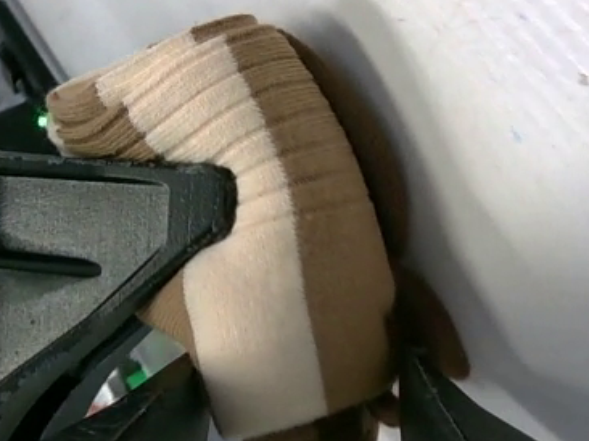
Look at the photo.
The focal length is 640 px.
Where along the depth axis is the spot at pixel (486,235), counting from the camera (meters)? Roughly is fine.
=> 0.12 m
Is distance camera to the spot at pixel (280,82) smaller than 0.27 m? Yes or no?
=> yes
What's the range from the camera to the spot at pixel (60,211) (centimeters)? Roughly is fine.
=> 15 cm
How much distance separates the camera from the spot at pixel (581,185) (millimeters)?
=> 95 mm
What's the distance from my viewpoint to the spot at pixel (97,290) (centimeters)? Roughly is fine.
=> 14 cm
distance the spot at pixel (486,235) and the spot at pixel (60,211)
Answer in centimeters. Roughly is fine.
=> 9 cm
